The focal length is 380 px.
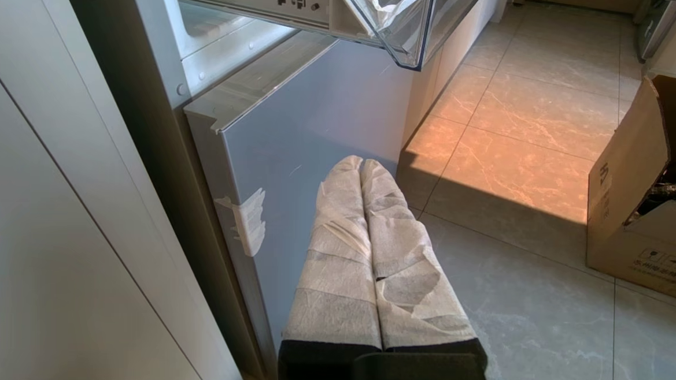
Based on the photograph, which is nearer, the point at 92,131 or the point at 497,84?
the point at 92,131

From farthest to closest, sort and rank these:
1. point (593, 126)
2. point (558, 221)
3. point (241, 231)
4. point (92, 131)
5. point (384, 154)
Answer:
point (593, 126) > point (558, 221) > point (384, 154) > point (241, 231) > point (92, 131)

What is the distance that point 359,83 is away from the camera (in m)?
0.594

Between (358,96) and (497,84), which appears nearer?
(358,96)

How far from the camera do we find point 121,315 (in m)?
0.418

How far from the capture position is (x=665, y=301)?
1107 millimetres

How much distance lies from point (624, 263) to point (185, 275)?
117.6 centimetres

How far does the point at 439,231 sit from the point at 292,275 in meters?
0.744

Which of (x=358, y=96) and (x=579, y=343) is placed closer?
(x=358, y=96)

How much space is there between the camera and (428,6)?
0.286 metres

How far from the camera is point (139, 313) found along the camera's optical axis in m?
0.444

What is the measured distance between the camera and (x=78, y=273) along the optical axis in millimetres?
350

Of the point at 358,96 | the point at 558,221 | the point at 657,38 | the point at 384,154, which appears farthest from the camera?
the point at 657,38

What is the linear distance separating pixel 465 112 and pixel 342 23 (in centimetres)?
150.9

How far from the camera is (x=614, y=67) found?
2039mm

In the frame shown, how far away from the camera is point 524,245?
3.997ft

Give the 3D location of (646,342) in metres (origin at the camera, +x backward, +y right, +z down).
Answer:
(-1.023, 0.794, 0.395)

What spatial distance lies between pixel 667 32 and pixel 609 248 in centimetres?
166.8

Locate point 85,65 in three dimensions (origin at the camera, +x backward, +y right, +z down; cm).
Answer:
(-29.2, -19.9, -9.8)

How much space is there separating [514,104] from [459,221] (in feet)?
2.616

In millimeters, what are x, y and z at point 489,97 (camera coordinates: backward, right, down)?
(-1794, 691, -428)

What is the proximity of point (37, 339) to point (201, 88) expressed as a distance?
27.9 cm

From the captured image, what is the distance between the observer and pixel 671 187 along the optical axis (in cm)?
90.0
